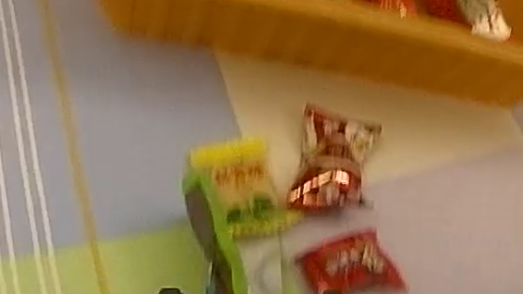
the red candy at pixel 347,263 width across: 22 mm.
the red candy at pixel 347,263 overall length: 36 mm.
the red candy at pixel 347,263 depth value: 253 mm.
